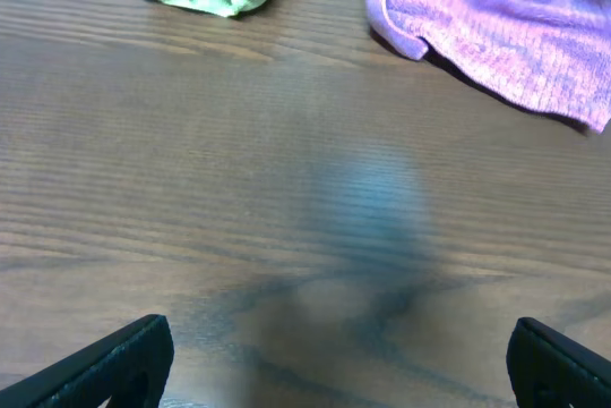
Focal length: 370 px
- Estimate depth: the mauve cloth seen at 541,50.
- In this image, the depth of the mauve cloth seen at 541,50 is roughly 32.8 centimeters.
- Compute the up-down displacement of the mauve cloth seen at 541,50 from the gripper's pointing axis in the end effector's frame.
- Measured in the wrist cam image, the mauve cloth seen at 541,50's vertical distance from the end effector's aim line is 5.2 centimeters up.
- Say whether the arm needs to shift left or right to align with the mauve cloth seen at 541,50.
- Relative to the end effector, the mauve cloth seen at 541,50 falls on the right.
